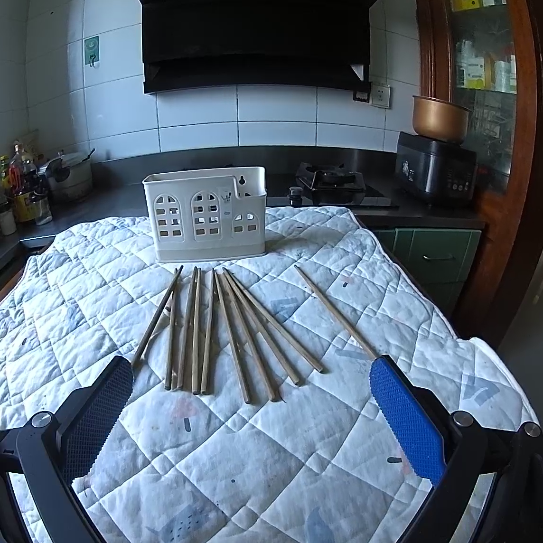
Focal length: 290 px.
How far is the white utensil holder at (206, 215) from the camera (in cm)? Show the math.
Real size ≈ 18.6 cm
Edges: (150, 219), (264, 211)
Apparent size = √((264 − 150)² + (219 − 211)²) = 114 px
Depth = focal length × real size ÷ apparent size = 290 × 18.6 ÷ 114 = 47.3 cm
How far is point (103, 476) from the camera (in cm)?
17.8
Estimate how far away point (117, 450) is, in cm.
20.2
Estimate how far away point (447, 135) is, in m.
0.719
